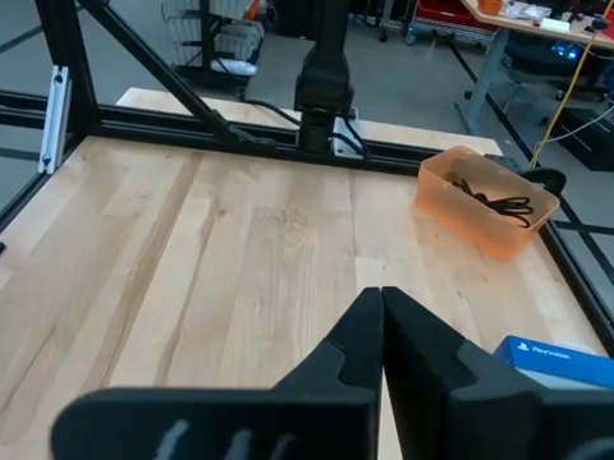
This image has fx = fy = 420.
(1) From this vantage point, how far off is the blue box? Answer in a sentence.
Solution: The camera depth at the blue box is 378 mm.
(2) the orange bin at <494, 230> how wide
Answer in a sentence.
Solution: The width of the orange bin at <494, 230> is 185 mm.
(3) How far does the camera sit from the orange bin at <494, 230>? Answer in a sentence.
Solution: From where the picture was taken, the orange bin at <494, 230> is about 575 mm away.
